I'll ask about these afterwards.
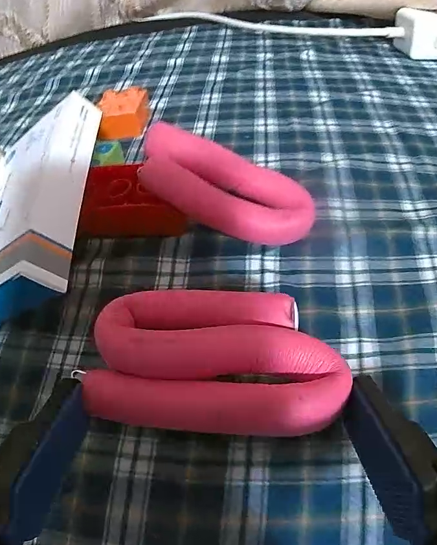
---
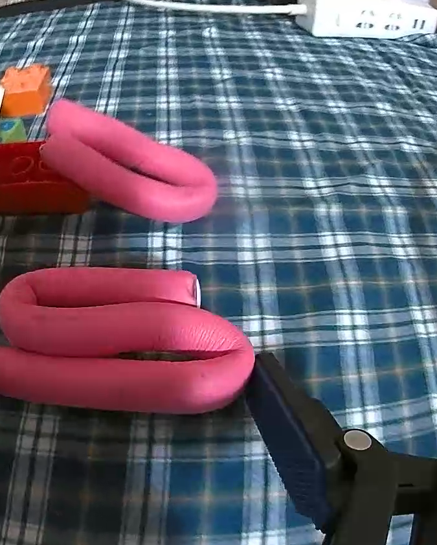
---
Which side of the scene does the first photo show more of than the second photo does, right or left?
left
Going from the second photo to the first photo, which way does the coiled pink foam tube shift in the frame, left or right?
right
